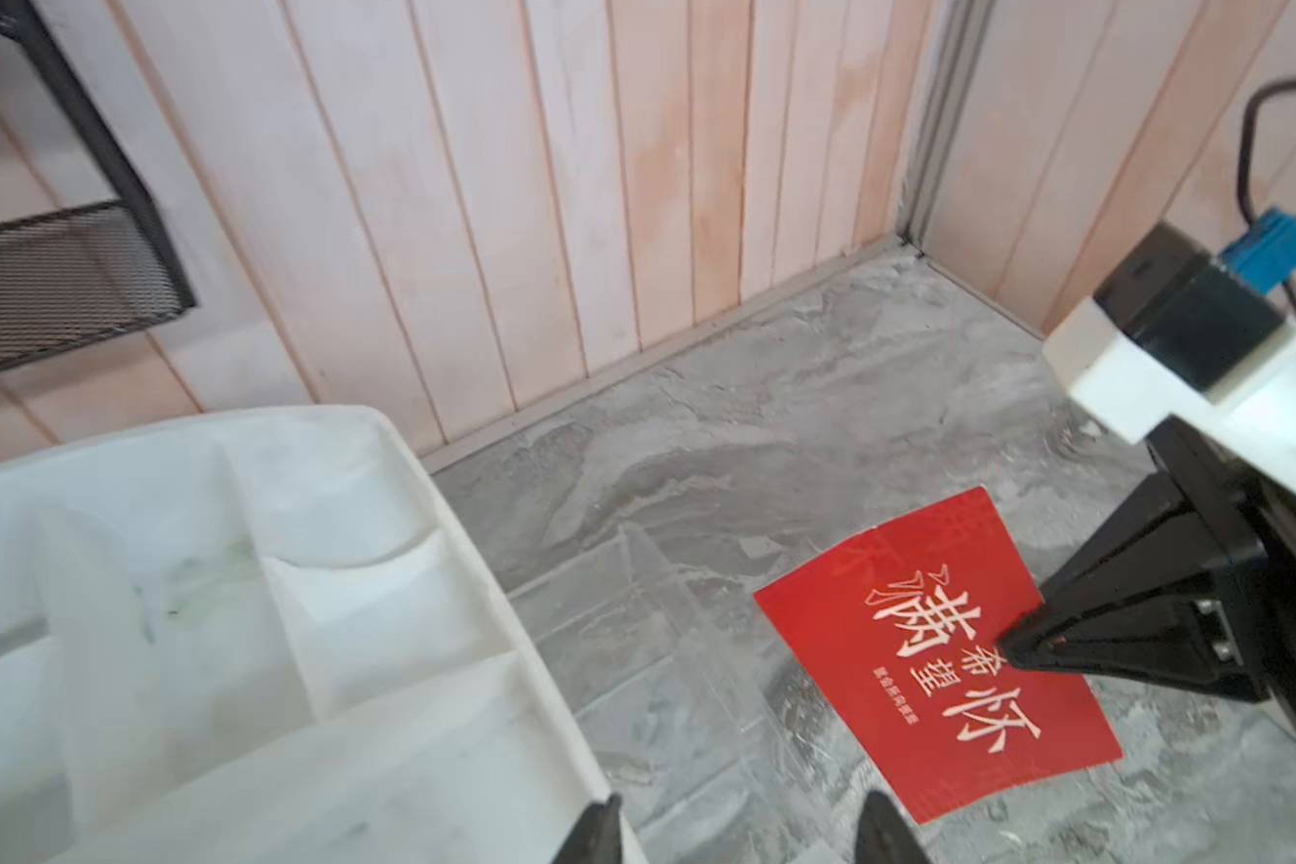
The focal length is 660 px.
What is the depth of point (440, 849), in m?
0.201
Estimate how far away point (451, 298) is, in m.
0.518
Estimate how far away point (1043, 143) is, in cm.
68.4
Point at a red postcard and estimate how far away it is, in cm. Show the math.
Location: (892, 614)
Endpoints: (865, 533), (1000, 790)
Size in the image = √((1000 − 865)² + (790 − 533)²) = 290 px
Physical size ≈ 10.0 cm
Depth = focal length × physical size ÷ size in the image = 660 × 10.0 ÷ 290 = 22.8 cm
